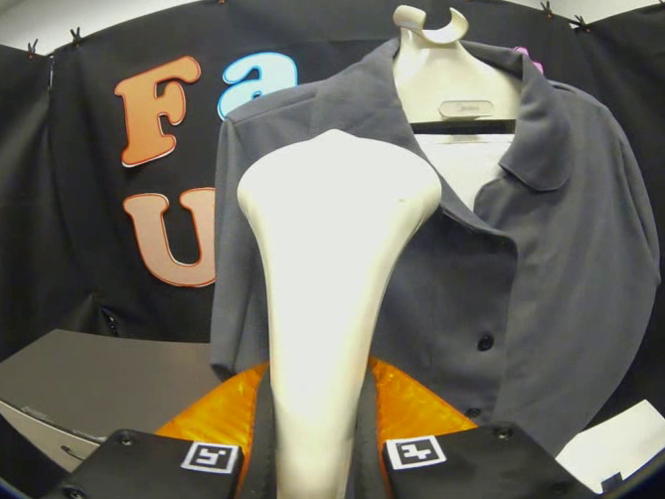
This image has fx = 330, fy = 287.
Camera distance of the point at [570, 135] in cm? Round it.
23

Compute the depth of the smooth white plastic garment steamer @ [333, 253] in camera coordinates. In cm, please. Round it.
12

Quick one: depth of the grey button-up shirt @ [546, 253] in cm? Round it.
25

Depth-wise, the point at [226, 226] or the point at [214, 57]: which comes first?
point at [226, 226]

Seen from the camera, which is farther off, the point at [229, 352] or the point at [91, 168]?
point at [91, 168]

